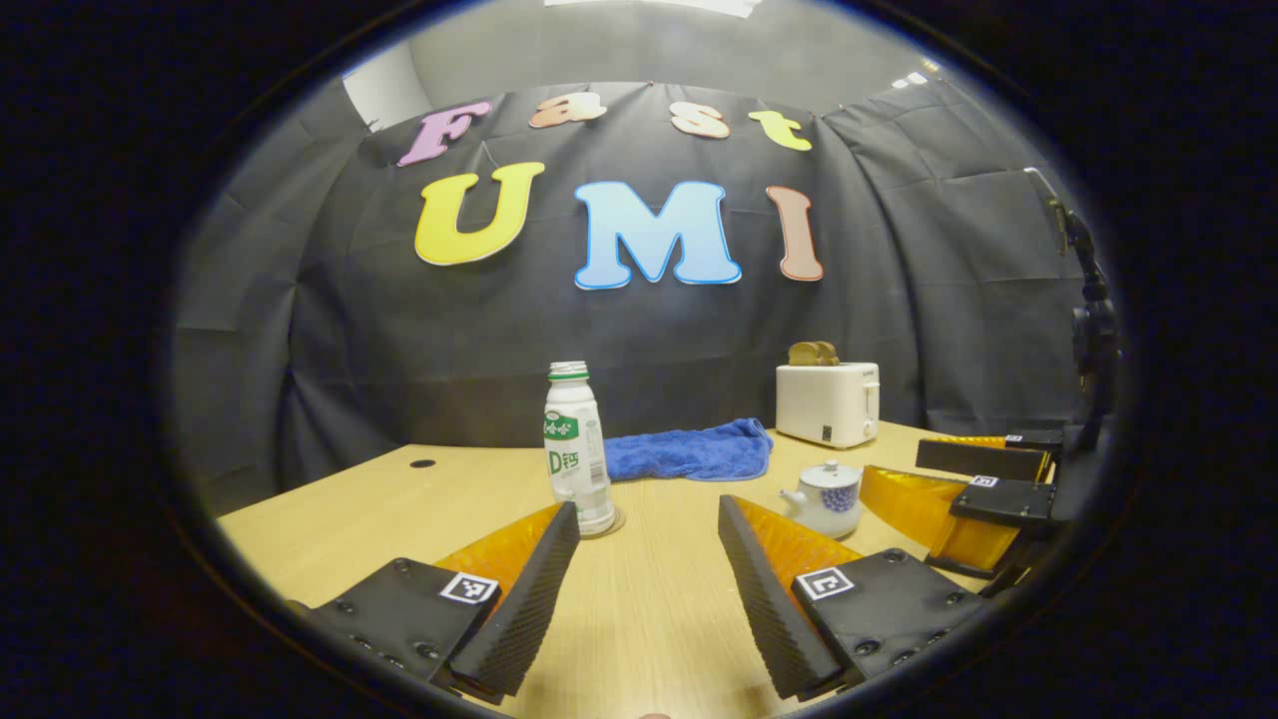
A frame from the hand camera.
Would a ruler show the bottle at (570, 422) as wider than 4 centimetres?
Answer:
Yes.
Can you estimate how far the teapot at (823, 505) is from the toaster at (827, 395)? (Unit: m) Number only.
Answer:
0.351
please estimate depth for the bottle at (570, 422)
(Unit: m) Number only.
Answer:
0.286
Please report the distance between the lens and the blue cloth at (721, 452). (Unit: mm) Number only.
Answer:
516
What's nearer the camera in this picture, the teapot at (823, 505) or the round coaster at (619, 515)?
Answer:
teapot
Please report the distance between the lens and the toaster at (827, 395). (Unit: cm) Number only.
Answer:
51.7
